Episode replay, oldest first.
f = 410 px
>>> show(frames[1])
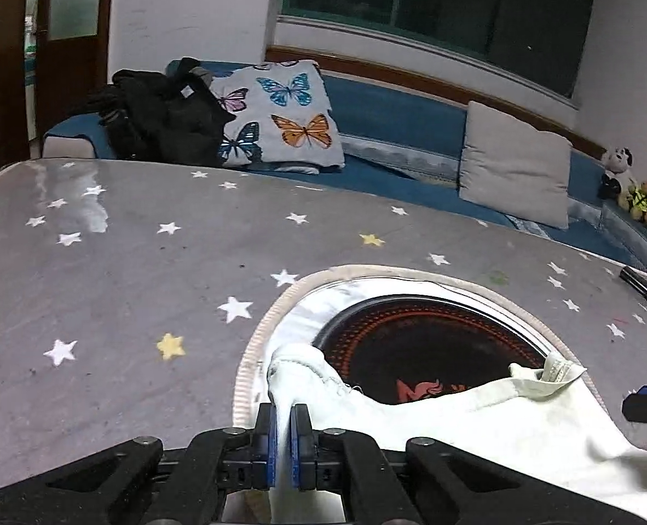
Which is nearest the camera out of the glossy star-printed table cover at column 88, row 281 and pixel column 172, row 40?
It looks like the glossy star-printed table cover at column 88, row 281 is nearer.
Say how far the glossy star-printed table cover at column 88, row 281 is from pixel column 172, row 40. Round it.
It comes to 73 in.
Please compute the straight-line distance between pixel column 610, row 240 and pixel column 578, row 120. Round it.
~45 in
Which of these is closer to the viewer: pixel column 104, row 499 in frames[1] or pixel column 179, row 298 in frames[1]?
Pixel column 104, row 499 in frames[1].
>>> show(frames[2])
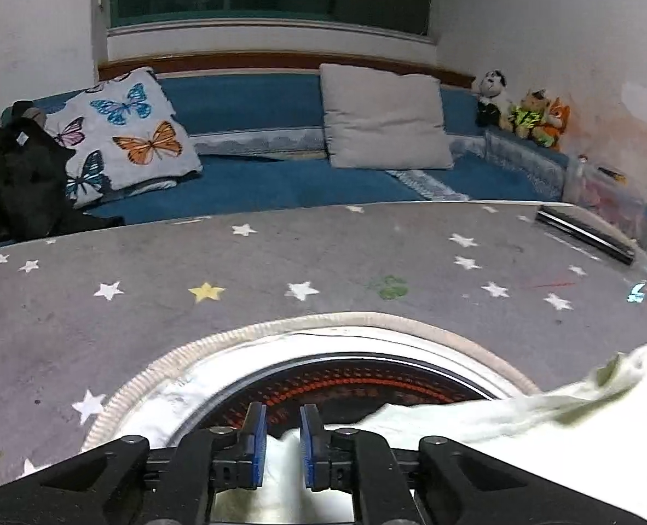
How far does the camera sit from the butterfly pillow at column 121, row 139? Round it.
49 in or so.
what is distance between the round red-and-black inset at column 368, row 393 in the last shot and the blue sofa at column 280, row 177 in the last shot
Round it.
roughly 53 in
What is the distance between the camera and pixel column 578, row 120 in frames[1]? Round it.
Its depth is about 93 in.
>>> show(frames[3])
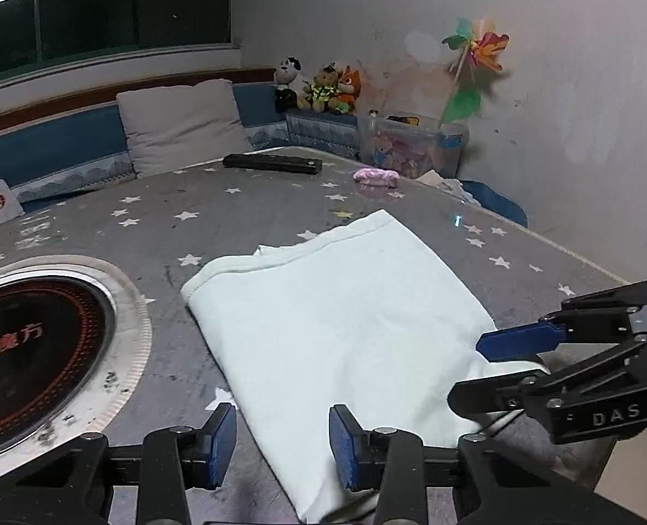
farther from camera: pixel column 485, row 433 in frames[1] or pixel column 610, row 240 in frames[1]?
Pixel column 610, row 240 in frames[1] is farther.
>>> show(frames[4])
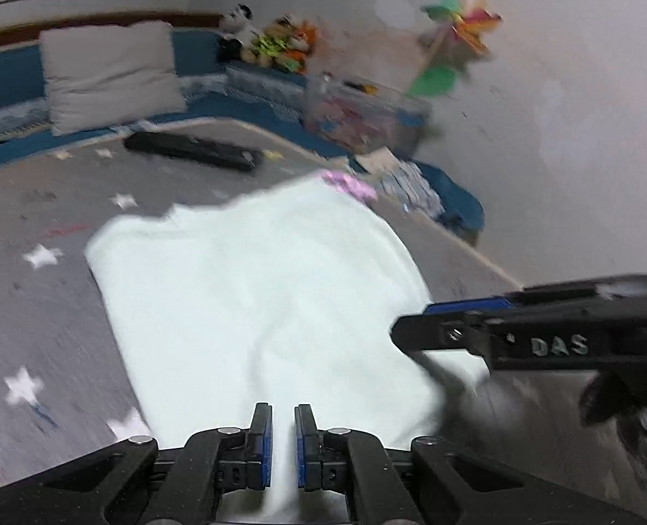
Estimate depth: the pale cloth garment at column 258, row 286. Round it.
Somewhere near 9 in.
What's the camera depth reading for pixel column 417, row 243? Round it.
Looks like 15 in.
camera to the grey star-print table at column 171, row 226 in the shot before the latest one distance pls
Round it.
I'd estimate 17 in.
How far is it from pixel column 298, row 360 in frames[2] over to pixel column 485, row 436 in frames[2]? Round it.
They're about 5 in apart.
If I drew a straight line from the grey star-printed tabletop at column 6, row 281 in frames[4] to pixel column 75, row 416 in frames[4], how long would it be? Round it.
approx 5 in
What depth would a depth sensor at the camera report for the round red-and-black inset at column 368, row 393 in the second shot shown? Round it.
10 in.
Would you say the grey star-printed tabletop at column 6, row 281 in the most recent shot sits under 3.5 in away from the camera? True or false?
false
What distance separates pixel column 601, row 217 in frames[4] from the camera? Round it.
Estimated at 45 in.
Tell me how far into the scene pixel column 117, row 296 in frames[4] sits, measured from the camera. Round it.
Maybe 8 in.
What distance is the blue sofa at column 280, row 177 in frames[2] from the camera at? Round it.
Estimated at 59 in.
